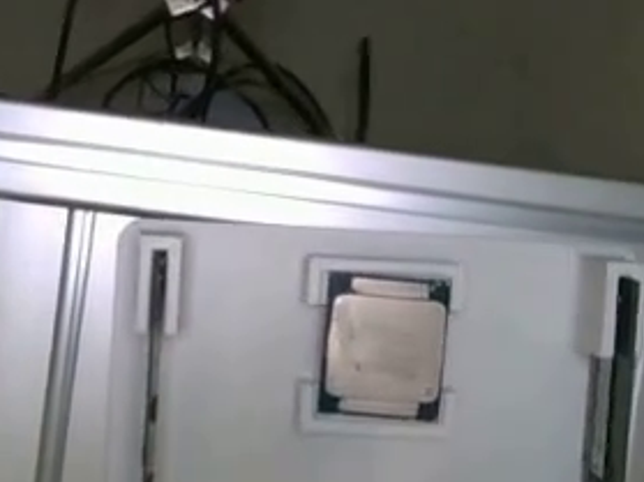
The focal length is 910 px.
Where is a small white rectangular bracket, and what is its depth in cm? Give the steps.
Pixel: (603, 273)
Edges: (607, 355), (616, 259)
Span in pixels = sqrt((616 - 607)**2 + (355 - 259)**2) = 96 px
Real span ~ 3.4 cm
Depth = focal length * real span / span in pixels = 910 * 3.4 / 96 = 32.2 cm
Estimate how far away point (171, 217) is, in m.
0.34
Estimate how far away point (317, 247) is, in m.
0.34
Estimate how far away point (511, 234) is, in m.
0.34
